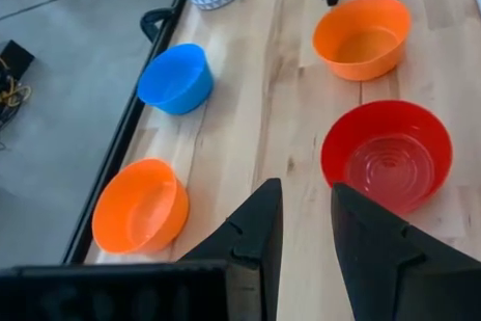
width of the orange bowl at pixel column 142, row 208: 0.12 m.
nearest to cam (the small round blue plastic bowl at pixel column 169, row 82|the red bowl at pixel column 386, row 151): The red bowl.
